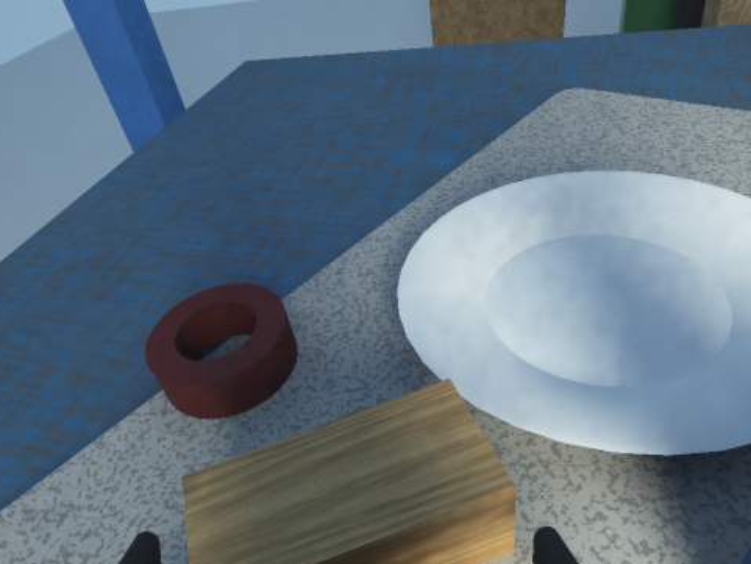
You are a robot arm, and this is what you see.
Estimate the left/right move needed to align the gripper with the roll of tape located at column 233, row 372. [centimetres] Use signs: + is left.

4

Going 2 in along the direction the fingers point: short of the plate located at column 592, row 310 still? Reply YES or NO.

YES

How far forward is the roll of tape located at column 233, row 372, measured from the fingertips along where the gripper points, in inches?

3

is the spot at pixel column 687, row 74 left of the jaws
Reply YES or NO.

NO

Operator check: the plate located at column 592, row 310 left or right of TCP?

right

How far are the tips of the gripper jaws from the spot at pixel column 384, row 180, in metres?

0.23

